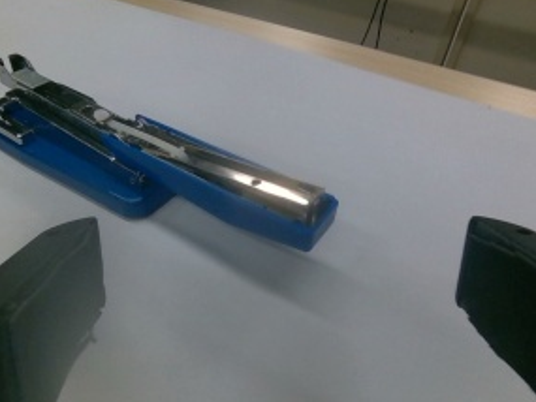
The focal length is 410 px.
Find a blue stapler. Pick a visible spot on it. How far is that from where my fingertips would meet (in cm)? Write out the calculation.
Where the fingertips would meet: at (276, 231), depth ≈ 11.2 cm
Blue stapler: at (128, 162), depth ≈ 19.3 cm
Forward = object depth − fingertip depth = 19.3 − 11.2 = 8.1 cm
Right of the fingertips ≈ -6.3 cm
Down from the fingertips ≈ -2.8 cm
Straight-line distance = √(forward² + right² + down²) = √(8.1² + (-6.3)² + (-2.8)²) = 10.6 cm
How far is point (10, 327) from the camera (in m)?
0.058
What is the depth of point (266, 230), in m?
0.159
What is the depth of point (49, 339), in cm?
6.8
